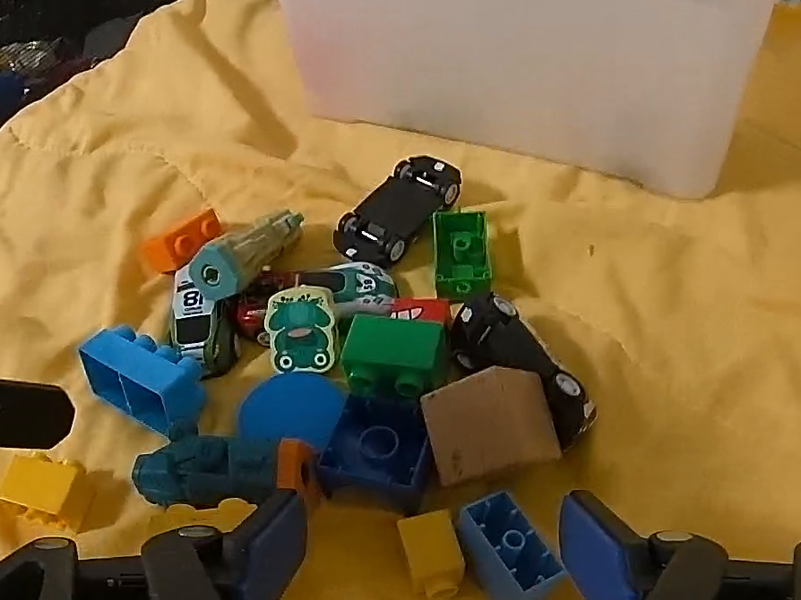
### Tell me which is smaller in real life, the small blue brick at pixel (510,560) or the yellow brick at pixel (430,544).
The yellow brick

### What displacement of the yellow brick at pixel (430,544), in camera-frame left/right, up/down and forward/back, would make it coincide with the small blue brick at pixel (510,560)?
Right 22 mm, down 3 mm, back 7 mm

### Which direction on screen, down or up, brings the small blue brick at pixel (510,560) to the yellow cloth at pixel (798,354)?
Up

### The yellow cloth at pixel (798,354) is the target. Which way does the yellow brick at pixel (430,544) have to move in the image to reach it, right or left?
Right

